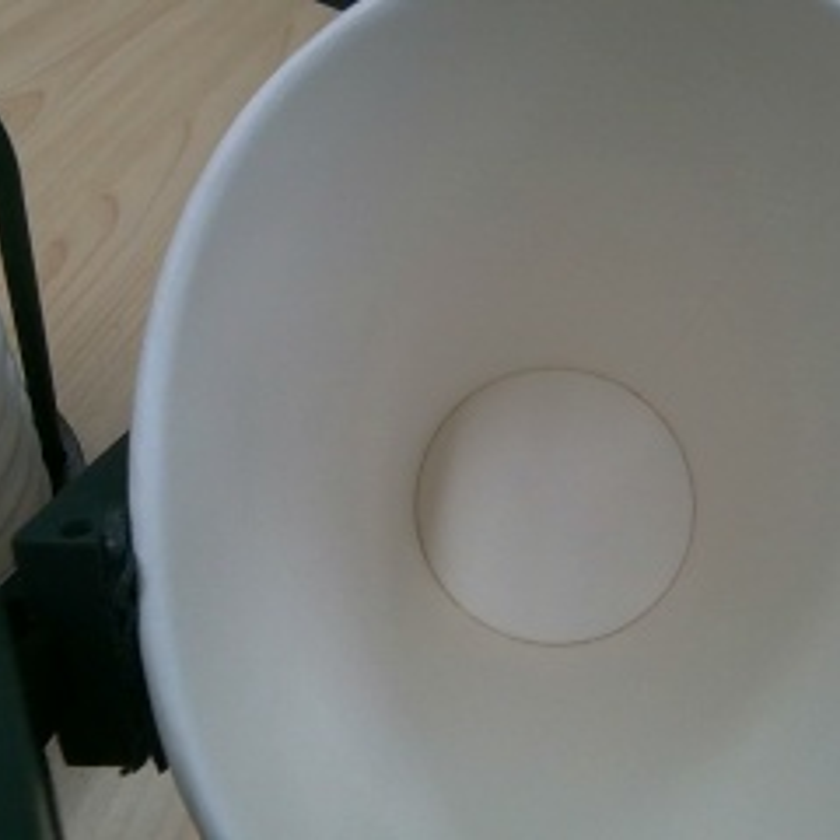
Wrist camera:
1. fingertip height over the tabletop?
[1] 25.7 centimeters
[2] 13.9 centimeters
2
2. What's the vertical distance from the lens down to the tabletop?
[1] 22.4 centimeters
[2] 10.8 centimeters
1
